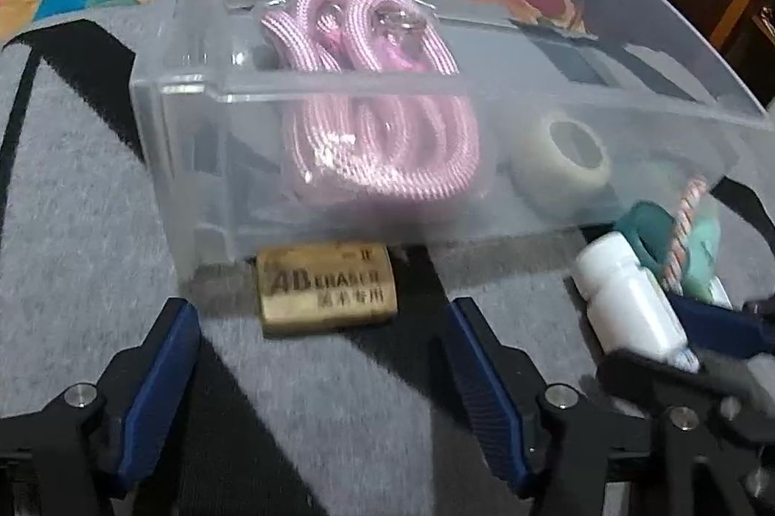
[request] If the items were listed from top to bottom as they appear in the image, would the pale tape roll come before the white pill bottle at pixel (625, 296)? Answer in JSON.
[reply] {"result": "yes"}
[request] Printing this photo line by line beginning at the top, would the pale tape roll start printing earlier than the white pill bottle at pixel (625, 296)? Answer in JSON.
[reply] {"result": "yes"}
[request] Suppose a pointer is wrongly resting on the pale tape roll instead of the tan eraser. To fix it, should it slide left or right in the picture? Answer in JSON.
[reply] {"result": "left"}
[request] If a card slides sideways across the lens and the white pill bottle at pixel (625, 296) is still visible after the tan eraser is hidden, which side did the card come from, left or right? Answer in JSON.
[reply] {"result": "left"}
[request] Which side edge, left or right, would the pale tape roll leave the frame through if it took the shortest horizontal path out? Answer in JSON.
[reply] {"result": "right"}
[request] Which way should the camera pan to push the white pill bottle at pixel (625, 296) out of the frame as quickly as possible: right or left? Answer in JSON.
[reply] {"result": "left"}
